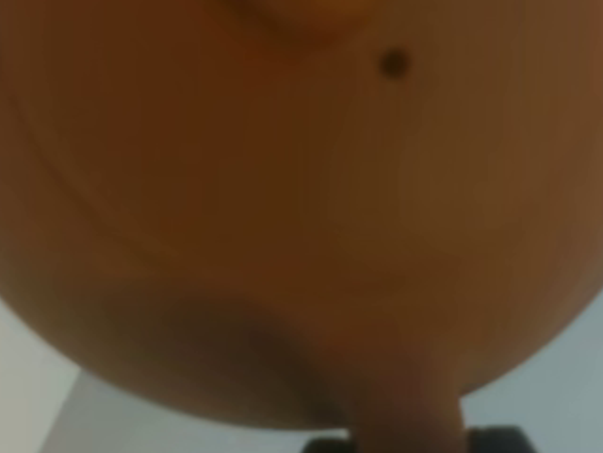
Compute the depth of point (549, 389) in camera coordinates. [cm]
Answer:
41.4
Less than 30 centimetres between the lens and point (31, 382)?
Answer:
no
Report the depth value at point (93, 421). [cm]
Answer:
43.2
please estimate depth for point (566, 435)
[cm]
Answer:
42.3
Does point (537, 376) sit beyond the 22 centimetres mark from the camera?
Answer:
yes
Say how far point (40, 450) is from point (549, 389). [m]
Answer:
0.181
